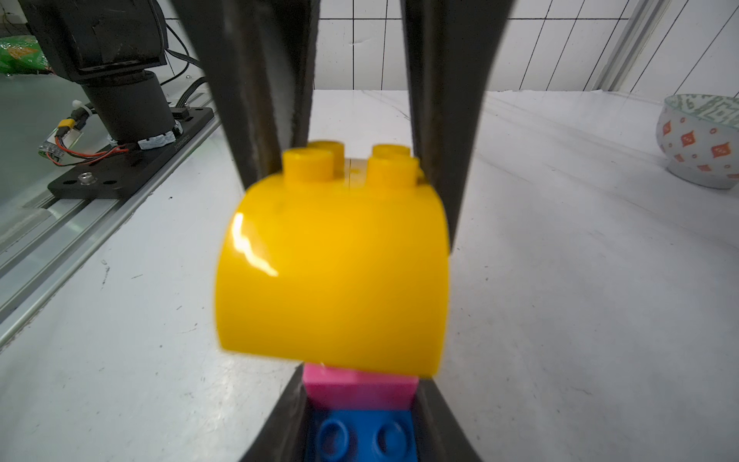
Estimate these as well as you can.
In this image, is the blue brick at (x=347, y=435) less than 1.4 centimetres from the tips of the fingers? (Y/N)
N
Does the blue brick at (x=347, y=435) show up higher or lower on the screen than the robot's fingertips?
Lower
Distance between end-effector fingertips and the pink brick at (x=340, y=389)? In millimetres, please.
Approx. 30 millimetres
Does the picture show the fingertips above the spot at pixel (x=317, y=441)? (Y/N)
Y
